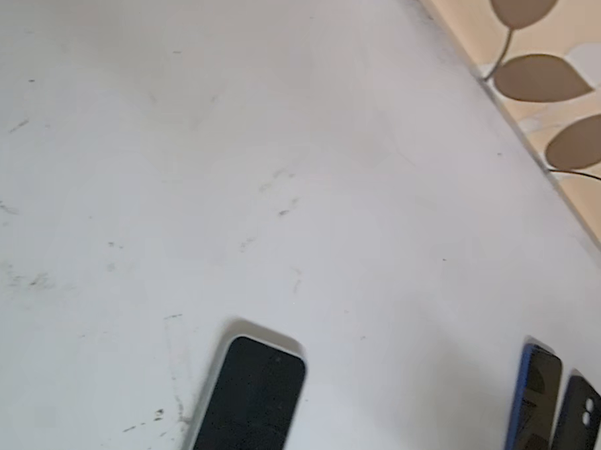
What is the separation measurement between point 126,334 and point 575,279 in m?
0.571

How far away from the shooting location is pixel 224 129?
0.342 meters

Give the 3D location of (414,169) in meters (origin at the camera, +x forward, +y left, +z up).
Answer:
(0.446, -0.116, 0.052)

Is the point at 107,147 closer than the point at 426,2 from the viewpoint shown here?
Yes

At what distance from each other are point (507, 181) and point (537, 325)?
0.170m

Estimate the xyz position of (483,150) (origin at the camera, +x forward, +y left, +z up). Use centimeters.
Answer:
(50.5, -21.1, 7.9)

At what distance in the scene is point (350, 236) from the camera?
39.6cm

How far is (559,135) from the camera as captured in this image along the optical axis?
55.5 centimetres

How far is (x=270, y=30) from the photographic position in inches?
14.61

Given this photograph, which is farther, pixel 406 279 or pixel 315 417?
pixel 406 279

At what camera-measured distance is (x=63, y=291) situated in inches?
10.86

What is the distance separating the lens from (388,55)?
1.449 ft

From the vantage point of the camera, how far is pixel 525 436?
1.618 feet

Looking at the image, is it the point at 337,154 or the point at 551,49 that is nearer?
the point at 337,154

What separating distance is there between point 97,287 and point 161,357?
61 mm

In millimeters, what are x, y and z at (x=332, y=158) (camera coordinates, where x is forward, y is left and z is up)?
(393, -29, 54)

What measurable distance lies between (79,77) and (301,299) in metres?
0.219

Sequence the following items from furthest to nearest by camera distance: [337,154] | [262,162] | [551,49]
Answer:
1. [551,49]
2. [337,154]
3. [262,162]

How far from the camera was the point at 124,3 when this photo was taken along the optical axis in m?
0.310

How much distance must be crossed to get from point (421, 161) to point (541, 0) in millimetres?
193

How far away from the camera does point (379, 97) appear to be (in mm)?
430

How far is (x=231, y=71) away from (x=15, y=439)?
270 millimetres

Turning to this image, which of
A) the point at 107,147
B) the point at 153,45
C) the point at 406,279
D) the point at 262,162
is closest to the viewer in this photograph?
the point at 107,147
